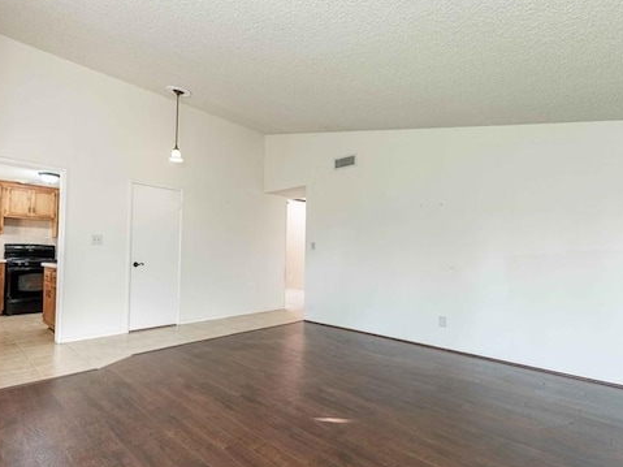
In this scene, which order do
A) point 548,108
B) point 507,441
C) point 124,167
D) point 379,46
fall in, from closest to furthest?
point 507,441
point 379,46
point 548,108
point 124,167

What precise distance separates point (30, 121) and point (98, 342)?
106 inches

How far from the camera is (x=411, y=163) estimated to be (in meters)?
4.94

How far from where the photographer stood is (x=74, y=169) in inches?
154

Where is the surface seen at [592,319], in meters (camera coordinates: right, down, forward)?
(2.83, 0.89, 3.78)

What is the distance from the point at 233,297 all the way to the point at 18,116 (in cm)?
391

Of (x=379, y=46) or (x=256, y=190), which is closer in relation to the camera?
(x=379, y=46)

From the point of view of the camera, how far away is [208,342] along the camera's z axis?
4215mm

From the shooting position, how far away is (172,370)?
3189 millimetres

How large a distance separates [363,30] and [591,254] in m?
3.22

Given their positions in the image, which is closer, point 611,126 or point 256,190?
point 611,126

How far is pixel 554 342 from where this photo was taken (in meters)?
3.93

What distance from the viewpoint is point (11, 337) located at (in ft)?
12.7

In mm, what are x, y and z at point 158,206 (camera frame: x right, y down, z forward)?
(-2295, -401, 4800)

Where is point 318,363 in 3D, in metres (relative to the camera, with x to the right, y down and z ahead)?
(0.05, 1.43, 3.69)

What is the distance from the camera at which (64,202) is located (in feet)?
12.4

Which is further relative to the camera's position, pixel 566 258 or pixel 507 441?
pixel 566 258

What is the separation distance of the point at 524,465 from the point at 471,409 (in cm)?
72

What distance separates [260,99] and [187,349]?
332 cm

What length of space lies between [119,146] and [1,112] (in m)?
1.24

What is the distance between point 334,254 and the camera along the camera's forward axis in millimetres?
5618

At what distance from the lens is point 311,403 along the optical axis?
2.69 metres

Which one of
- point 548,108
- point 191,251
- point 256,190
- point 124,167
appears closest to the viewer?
point 548,108
